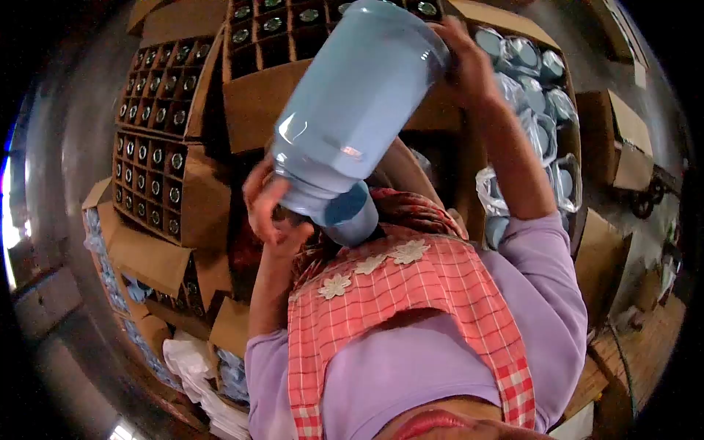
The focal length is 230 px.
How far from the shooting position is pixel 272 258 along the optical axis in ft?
1.00

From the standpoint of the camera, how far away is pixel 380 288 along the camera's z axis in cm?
23.2

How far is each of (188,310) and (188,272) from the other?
0.20 metres

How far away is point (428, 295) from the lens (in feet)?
0.62

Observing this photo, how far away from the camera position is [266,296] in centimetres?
32.1

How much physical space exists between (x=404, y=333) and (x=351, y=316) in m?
0.06

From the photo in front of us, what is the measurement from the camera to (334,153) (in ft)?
0.70

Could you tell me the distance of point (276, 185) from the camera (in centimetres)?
24.1

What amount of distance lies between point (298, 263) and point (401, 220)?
204 millimetres

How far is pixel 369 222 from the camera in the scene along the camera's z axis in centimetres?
34.9

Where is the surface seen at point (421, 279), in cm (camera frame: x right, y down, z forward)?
(7.2, 5.6, 21.0)

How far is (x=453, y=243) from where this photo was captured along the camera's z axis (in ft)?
0.84

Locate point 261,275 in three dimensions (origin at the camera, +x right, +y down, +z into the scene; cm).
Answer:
(-13.2, 8.2, 32.4)

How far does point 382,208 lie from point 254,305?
26.4 centimetres

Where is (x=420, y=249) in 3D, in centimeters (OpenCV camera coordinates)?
(7.9, 3.1, 24.1)

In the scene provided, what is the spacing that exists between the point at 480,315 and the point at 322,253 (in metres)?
0.29

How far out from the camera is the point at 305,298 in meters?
0.27
